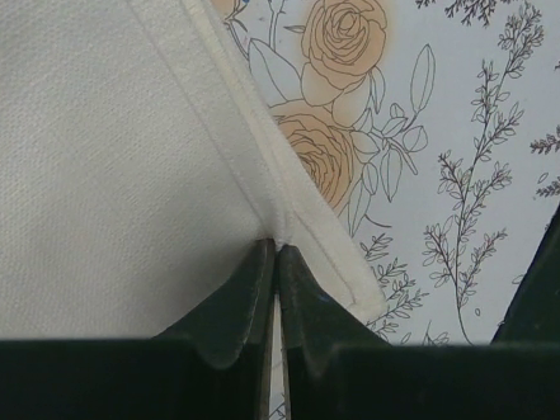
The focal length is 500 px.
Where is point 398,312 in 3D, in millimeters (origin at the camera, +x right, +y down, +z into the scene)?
(43, 38, 184)

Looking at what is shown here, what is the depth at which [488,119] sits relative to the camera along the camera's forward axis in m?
0.168

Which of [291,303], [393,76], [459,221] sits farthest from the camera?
[459,221]

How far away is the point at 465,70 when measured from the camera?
15.8cm

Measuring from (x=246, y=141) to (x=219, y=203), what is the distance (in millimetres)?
19

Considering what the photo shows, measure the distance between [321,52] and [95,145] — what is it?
66 millimetres

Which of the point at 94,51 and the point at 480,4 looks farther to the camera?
the point at 480,4

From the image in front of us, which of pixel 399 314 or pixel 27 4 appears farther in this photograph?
pixel 399 314

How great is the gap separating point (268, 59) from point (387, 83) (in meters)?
0.039

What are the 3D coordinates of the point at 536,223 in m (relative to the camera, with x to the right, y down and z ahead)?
(0.101, 0.005, 0.195)

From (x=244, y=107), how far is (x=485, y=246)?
11.3 cm

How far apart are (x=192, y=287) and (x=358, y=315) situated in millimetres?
62

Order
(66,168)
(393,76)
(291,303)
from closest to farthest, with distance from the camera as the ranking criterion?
(291,303) → (66,168) → (393,76)

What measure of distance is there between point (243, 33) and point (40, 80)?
0.051 meters

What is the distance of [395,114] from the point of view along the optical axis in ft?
0.506

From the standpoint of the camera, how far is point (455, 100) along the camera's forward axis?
160 millimetres

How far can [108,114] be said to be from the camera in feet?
0.390

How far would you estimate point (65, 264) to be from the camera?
0.128 m

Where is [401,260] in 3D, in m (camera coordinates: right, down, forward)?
(0.043, 0.018, 0.176)

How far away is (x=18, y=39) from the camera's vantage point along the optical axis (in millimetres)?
108

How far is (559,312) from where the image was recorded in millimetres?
220

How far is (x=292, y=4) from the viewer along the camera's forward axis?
131 millimetres

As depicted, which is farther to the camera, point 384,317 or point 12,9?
point 384,317
